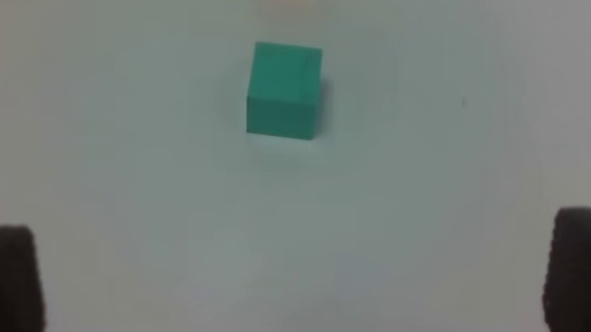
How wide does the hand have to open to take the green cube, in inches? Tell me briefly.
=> Looks like 1.6 inches.
